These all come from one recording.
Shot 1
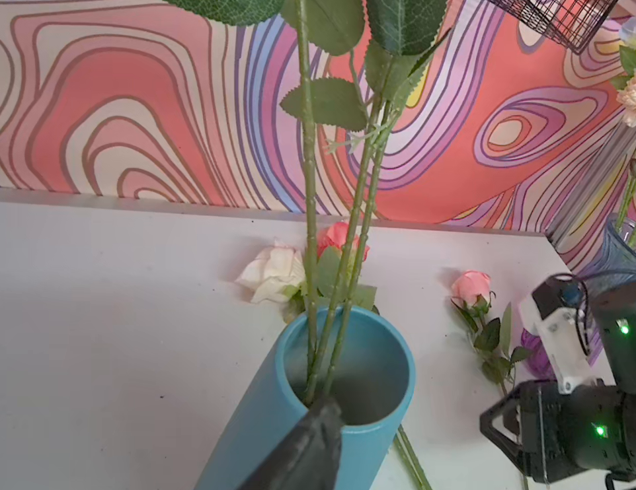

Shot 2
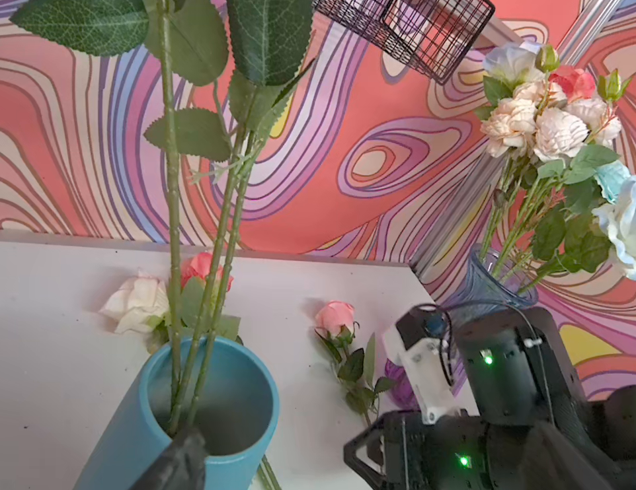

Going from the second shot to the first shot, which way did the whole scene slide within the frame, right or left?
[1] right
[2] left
[1]
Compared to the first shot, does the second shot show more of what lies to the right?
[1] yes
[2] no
[1]
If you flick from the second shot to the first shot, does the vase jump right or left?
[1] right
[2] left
[1]
